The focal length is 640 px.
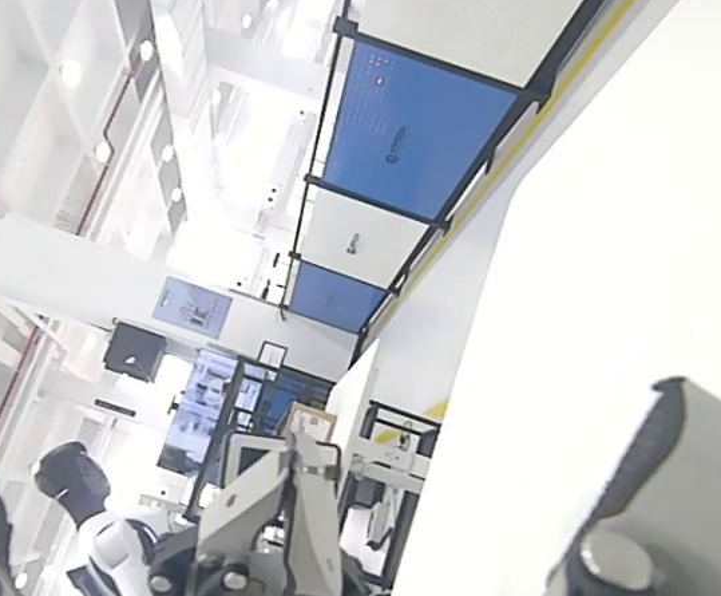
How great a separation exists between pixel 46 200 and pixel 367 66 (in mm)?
4895

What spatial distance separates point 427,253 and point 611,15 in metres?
2.067

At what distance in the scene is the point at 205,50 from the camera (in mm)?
7365

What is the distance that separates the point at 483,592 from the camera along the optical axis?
43.4cm

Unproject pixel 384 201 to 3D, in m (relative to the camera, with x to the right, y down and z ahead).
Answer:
(0.163, -0.616, 4.325)

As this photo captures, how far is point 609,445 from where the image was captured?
0.362m

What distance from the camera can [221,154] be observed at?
728.3 centimetres

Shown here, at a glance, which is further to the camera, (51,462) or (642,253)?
(51,462)

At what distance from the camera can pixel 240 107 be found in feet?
24.374

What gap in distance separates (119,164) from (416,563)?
25.208 ft

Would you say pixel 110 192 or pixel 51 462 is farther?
pixel 110 192

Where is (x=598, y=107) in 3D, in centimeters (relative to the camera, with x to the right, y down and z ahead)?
(21.2, -16.3, 60.8)

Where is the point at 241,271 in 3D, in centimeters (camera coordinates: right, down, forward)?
(-136.0, -26.7, 703.2)

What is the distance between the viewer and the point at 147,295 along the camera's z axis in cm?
570.7

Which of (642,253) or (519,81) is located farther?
(519,81)

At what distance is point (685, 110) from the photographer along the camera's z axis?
0.443 meters

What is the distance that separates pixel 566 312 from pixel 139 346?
5.761 meters

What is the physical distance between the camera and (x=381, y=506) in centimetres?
272.9

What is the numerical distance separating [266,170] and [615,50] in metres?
5.199

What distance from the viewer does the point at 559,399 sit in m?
0.444

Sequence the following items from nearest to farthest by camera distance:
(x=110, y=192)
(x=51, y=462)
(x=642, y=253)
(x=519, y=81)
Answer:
(x=642, y=253) < (x=51, y=462) < (x=519, y=81) < (x=110, y=192)

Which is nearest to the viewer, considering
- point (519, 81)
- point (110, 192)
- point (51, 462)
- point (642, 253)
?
point (642, 253)

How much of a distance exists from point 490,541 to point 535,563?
79 mm
